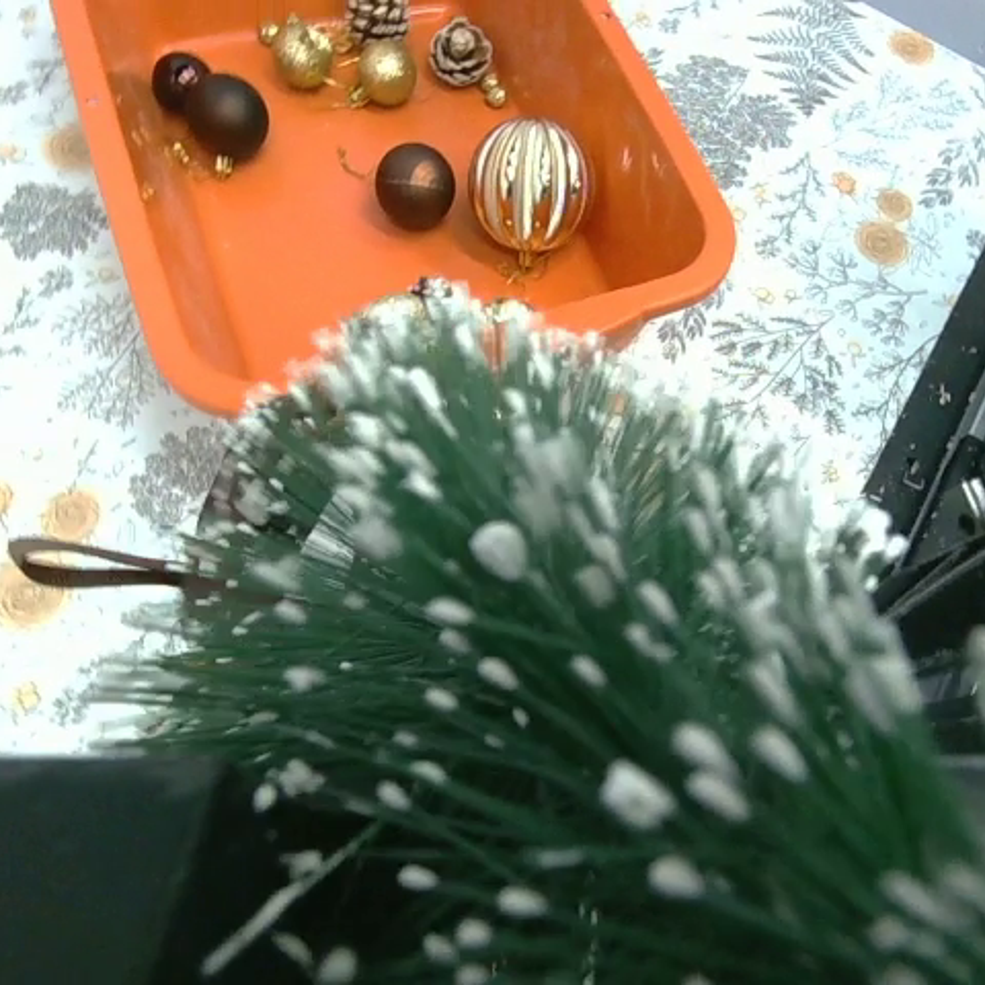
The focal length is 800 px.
How much is the width of the gold-and-white striped bauble?
[A] 4.6 in
[B] 2.8 in
-> B
Quick one: depth of the small pine cone seen at 460,56?
[A] 8.0 in
[B] 20.7 in
[C] 12.8 in
-> B
What's the camera depth reading for the gold-and-white striped bauble?
[A] 35.9 in
[B] 17.3 in
[C] 8.4 in
-> B
